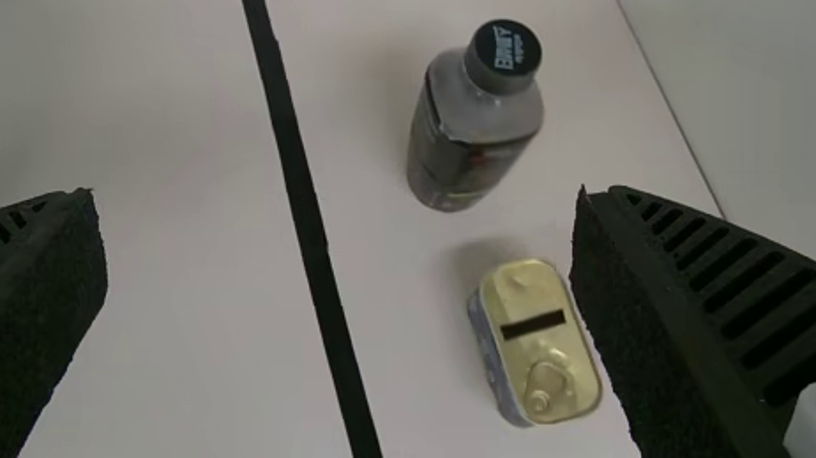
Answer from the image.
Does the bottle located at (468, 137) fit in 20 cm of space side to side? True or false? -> true
